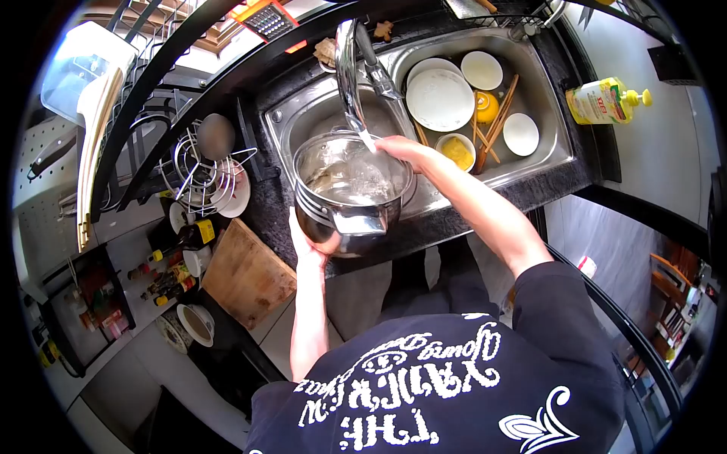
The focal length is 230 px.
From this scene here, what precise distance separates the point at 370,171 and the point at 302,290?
0.31m

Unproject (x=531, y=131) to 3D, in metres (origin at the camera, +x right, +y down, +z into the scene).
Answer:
(0.486, -0.291, 0.548)

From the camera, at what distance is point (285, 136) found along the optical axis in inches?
22.88

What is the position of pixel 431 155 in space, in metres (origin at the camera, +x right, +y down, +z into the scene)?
(0.102, -0.122, 0.380)

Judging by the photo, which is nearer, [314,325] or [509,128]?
[314,325]

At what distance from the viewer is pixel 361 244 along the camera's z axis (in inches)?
20.34

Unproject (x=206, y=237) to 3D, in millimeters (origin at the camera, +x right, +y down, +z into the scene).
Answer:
(-539, 36, 618)

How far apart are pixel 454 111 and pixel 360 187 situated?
14.68 inches

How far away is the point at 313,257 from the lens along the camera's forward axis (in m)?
0.48

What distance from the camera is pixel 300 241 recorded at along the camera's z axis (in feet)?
1.57

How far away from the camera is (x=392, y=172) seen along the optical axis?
51.1 cm

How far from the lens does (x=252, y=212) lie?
0.64 m

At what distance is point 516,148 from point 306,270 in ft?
2.15

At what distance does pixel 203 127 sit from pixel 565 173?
100.8 centimetres

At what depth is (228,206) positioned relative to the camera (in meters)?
0.62

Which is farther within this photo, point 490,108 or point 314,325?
point 490,108

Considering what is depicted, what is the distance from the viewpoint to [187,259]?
63.7 centimetres

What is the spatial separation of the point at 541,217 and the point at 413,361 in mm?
1524

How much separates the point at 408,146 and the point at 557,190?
44.7cm

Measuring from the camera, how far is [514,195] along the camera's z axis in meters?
0.51
